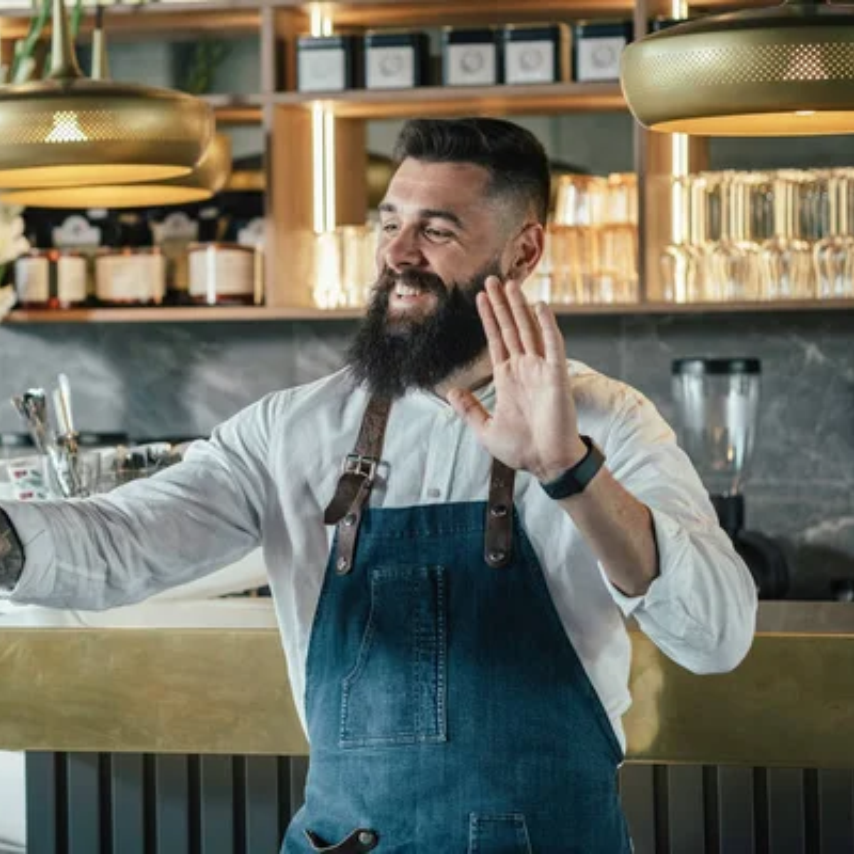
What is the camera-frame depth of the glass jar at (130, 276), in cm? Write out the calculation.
Opposite edges: (94, 276), (166, 276)
Real size parallel to the image plane ≈ 16.2 cm
Apparent size = 166 − 94 = 72 px
Focal length ≈ 1970 px
Depth = focal length × real size / apparent size = 1970 × 16.2 / 72 = 443.2 cm
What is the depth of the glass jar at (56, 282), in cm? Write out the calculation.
Opposite edges: (14, 279), (89, 279)
Real size parallel to the image plane ≈ 17.0 cm
Apparent size = 89 − 14 = 75 px
Depth = focal length × real size / apparent size = 1970 × 17.0 / 75 = 446.5 cm
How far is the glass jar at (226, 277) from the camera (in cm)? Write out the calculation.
Opposite edges: (187, 273), (257, 273)
Real size parallel to the image plane ≈ 15.4 cm
Apparent size = 257 − 187 = 70 px
Depth = focal length × real size / apparent size = 1970 × 15.4 / 70 = 433.4 cm
